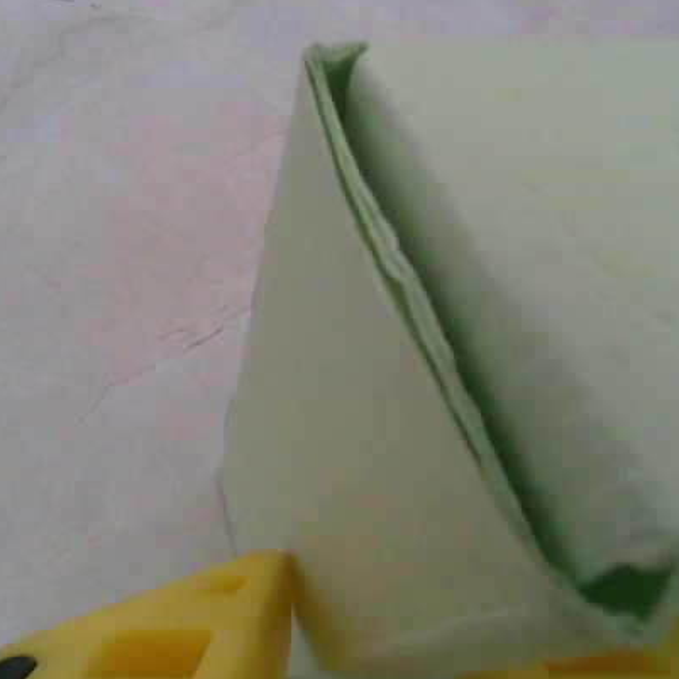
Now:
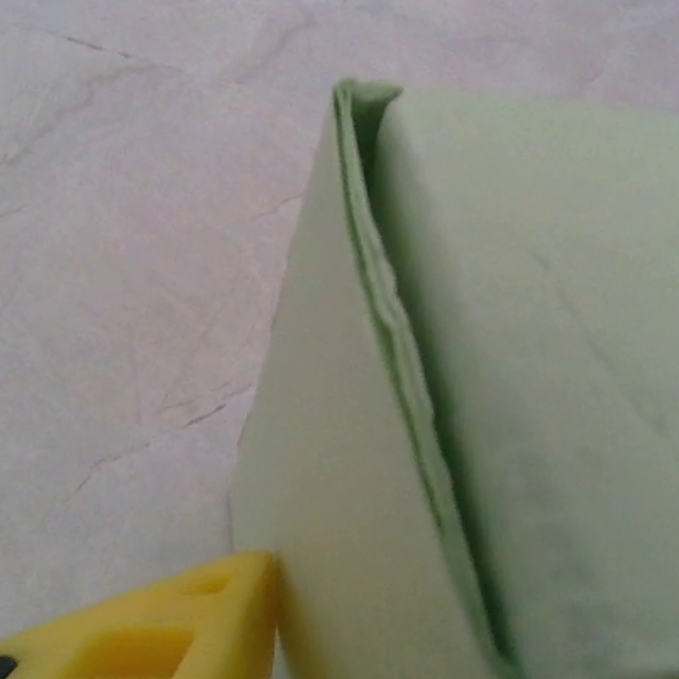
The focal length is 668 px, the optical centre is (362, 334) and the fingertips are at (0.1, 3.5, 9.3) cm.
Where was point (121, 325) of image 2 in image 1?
[116, 260]
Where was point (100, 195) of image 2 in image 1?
[84, 140]
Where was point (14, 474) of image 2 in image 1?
[29, 400]
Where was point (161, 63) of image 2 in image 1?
[130, 12]
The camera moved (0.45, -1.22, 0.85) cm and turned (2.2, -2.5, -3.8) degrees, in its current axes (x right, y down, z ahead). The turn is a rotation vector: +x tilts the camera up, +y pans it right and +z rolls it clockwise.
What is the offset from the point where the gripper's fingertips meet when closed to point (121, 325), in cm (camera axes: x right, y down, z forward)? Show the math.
Match in image 1: (116, 260)
Lens distortion: small
Without the rotation = (116, 260) rotated by (-2.2, 2.5, 3.8) degrees = (154, 272)
Disparity in y = 272 - 325 = -53 px
Pixels from centre = 272 - 334 = -62 px
Depth = (focal length * move down - pixels from centre * move ahead) / disparity = (668 * (-1.22) - (-62) * 0.85) / (-53) = (-814.96 - (-52.7)) / (-53) = -762.26 / (-53) = 14.4 cm
Right of the camera = (x - centre x) * depth / focal length = (121 - 362) * 14.4 / 668 = -5.2 cm
Down from the camera = (y - centre y) * depth / focal length = (325 - 334) * 14.4 / 668 = -0.2 cm
Offset = (right, down, depth) - fingertips = (-5.2, -0.2, 14.4) - (0.1, 3.5, 9.3) = (-5.3, -3.7, 5.1) cm
Between the fingers? no
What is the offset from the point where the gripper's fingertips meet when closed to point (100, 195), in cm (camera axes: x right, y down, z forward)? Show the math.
Match in image 1: (84, 140)
Lens distortion: small
Without the rotation = (84, 140) rotated by (-2.2, 2.5, 3.8) degrees = (133, 154)
Disparity in y = 154 - 195 = -41 px
Pixels from centre = 154 - 334 = -180 px
Depth = (focal length * move down - pixels from centre * move ahead) / disparity = (668 * (-1.22) - (-180) * 0.85) / (-41) = (-814.96 - (-153)) / (-41) = -661.96 / (-41) = 16.1 cm
Right of the camera = (x - centre x) * depth / focal length = (100 - 362) * 16.1 / 668 = -6.3 cm
Down from the camera = (y - centre y) * depth / focal length = (195 - 334) * 16.1 / 668 = -3.4 cm
Offset = (right, down, depth) - fingertips = (-6.3, -3.4, 16.1) - (0.1, 3.5, 9.3) = (-6.4, -6.9, 6.8) cm
Between the fingers? no
